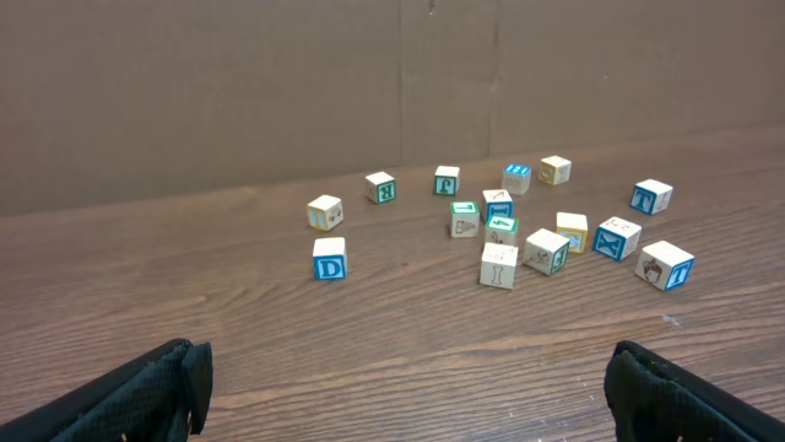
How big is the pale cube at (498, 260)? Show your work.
Actual span ≈ 4.0 cm
Edge pixels: (495, 286), (501, 244)
Span in the image = √((501 − 495)² + (286 − 244)²) = 42 px
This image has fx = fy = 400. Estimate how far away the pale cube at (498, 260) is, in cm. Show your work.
Distance = focal length × actual span / span in the image = 400 × 4.0 / 42 = 38.1 cm
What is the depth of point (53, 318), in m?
0.370
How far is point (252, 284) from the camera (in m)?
0.398
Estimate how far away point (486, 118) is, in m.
0.623
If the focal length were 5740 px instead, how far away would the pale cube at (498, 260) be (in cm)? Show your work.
Distance = focal length × actual span / span in the image = 5740 × 4.0 / 42 = 546.7 cm
